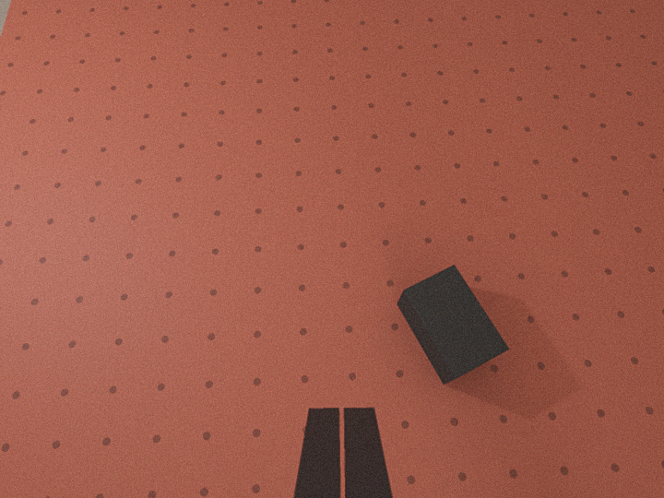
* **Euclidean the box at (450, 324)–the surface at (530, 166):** 171 mm
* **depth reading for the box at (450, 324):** 294 mm
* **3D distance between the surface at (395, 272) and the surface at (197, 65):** 267 mm
